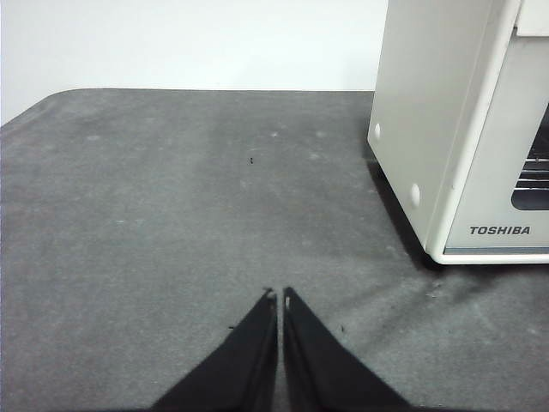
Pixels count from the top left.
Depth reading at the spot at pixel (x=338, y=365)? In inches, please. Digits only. 3.0
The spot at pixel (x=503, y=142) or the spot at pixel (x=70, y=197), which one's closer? spot at pixel (x=503, y=142)
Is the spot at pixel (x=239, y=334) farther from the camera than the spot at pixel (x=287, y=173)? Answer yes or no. no
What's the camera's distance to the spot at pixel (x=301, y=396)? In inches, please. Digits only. 3.2
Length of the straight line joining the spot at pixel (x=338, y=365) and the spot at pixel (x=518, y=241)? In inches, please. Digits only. 9.8
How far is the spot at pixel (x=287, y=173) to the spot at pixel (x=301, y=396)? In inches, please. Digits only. 14.5
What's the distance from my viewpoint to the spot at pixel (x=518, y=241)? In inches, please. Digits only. 10.7
